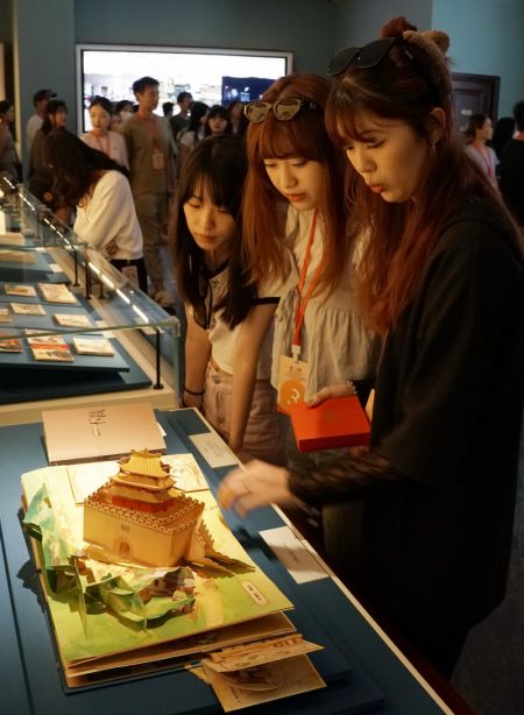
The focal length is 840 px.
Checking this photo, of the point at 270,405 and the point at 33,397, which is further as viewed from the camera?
the point at 270,405

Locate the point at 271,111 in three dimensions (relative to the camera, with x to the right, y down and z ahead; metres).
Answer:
(0.02, -0.53, 1.81)

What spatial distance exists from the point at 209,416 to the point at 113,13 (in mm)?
11381

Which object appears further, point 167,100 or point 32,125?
point 167,100

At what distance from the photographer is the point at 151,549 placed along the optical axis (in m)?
1.25

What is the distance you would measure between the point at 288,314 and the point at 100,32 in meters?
11.5

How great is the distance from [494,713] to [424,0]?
365 inches

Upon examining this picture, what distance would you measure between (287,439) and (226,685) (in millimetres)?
1087

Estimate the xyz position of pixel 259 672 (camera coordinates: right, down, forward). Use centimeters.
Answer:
(0, 41, 108)

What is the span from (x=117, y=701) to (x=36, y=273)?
1888 millimetres

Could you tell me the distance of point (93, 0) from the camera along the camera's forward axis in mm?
12156

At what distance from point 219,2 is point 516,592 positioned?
38.5 feet

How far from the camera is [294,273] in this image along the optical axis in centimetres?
206

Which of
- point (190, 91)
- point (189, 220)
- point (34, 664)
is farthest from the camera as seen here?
point (190, 91)

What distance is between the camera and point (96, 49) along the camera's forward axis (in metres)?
12.3

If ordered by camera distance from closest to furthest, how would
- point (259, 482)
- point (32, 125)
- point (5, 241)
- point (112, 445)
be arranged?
point (259, 482) < point (112, 445) < point (5, 241) < point (32, 125)

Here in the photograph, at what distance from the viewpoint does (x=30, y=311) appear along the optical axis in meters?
2.17

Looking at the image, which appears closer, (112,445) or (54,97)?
(112,445)

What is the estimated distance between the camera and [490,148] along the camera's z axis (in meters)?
8.46

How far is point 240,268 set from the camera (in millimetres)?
2061

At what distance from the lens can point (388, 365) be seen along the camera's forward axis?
4.34 feet

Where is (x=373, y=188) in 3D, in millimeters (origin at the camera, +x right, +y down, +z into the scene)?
(176, -269, 1332)

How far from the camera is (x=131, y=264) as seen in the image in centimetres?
479
